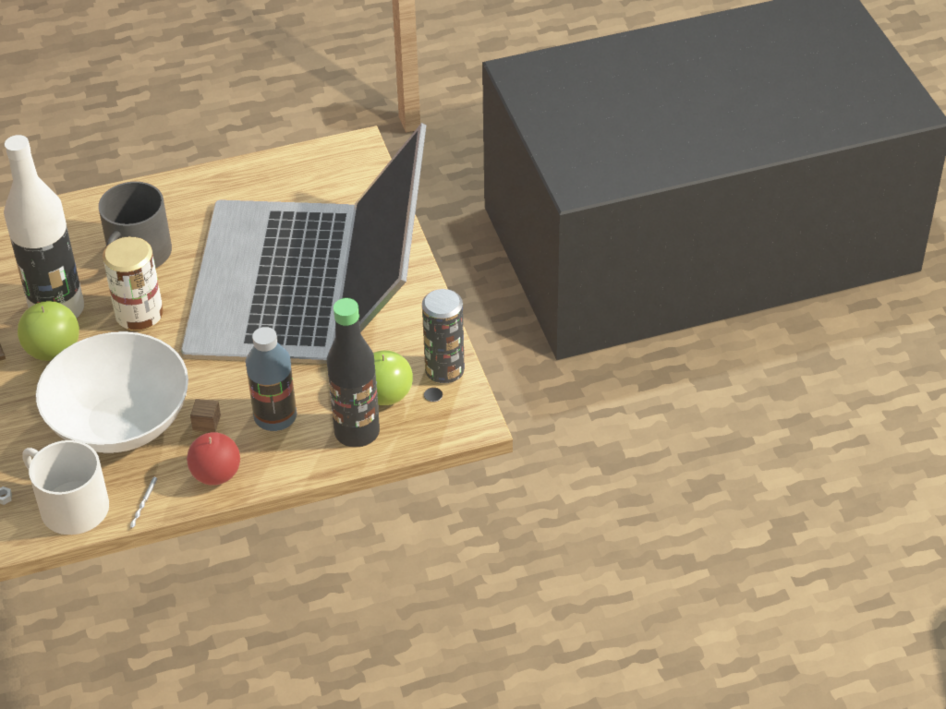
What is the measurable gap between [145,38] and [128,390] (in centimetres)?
207.4

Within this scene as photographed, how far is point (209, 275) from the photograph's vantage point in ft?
9.053

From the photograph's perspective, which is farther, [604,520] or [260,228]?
[604,520]

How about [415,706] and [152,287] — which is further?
[415,706]

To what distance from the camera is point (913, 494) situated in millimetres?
3577

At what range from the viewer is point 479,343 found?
3850mm

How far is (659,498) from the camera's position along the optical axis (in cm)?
358.1

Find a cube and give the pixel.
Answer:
[205, 415]

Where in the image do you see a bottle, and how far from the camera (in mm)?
[352, 379], 2460 mm

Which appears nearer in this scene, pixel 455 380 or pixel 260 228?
pixel 455 380

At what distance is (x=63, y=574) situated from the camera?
11.435ft

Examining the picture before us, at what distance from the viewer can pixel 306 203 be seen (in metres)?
2.857

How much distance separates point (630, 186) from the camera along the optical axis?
3572 millimetres

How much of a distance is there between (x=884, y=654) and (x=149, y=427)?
1.421 metres

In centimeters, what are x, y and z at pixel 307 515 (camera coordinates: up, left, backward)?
(-29.2, 30.1, -356.7)

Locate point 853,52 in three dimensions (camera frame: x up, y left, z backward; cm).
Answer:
(58.8, -73.9, -382.5)

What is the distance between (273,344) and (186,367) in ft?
0.497

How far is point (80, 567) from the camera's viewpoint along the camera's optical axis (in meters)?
3.496

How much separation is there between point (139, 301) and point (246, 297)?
5.97 inches
